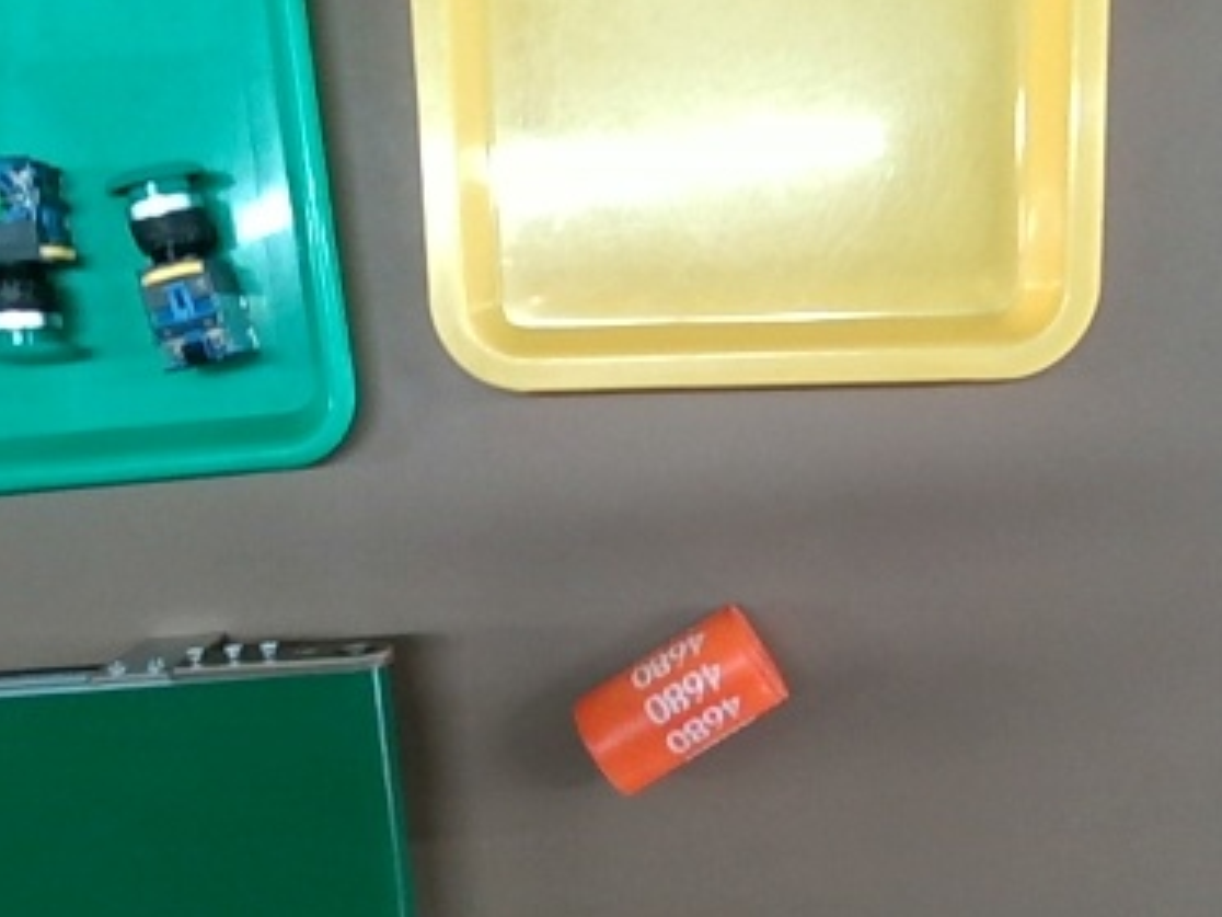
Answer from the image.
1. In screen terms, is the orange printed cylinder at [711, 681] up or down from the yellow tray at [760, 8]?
down
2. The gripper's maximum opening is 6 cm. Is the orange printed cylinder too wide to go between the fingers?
no
